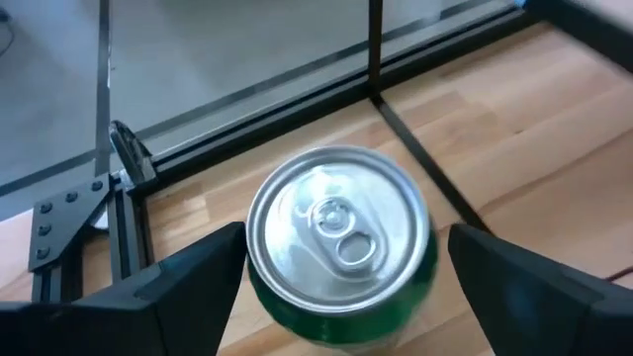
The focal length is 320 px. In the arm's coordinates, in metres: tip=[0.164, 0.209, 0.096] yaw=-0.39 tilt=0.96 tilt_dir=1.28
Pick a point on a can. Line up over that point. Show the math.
Can: at (341, 240)
Where the gripper would land: (349, 237)
Error right in the picture ~ -0.001 m
Error up in the picture ~ -0.008 m
Picture right, in the arm's axes = (cos(yaw), sin(yaw)) = (cos(-0.39), sin(-0.39)) = (0.925, -0.380)
Picture up, in the arm's axes = (-sin(yaw), cos(yaw)) = (0.380, 0.925)
Move = error right * picture right + error up * picture up = -0.001 * (0.925, -0.380) + (-0.008) * (0.380, 0.925) = (-0.004, -0.007) m
Goal = tip + move = (0.164, 0.209) + (-0.004, -0.007) = (0.160, 0.202) m
Distance to move = sqrt((-0.004)**2 + (-0.007)**2) = 0.008 m
Lined up to begin with (within 0.02 m)? 0.008 < 0.02, so yes
